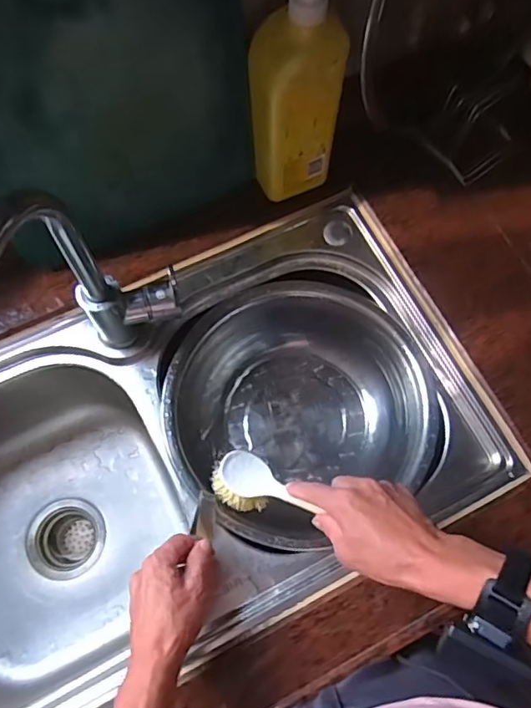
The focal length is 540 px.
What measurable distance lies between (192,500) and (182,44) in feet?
1.500

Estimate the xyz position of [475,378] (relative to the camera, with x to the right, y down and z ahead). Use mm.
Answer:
(247, 29, 626)

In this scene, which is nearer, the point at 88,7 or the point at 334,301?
the point at 88,7

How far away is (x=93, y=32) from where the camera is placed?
1.553 ft

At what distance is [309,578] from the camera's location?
1.863ft

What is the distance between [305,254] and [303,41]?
0.252 meters

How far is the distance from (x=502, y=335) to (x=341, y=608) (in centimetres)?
36.4

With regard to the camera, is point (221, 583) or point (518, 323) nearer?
point (221, 583)

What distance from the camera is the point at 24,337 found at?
0.648 metres

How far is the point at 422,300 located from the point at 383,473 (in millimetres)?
218

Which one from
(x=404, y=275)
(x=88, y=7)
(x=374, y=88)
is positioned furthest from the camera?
(x=404, y=275)

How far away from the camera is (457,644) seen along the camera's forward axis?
40.1 cm

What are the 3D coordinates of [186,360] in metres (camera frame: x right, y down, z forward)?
(-0.097, 0.009, 0.666)

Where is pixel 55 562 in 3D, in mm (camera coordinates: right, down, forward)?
(-298, 296, 759)

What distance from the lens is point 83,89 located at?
1.665 feet

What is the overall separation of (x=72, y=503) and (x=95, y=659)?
0.210m

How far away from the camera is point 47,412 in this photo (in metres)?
0.797

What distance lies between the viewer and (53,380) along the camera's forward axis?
30.97 inches

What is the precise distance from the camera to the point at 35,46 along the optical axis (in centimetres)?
45.7

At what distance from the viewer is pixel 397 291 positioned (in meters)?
0.679

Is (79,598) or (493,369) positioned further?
(79,598)

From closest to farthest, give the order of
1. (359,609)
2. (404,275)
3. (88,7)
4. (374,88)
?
(88,7), (359,609), (374,88), (404,275)

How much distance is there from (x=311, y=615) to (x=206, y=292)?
38.8cm
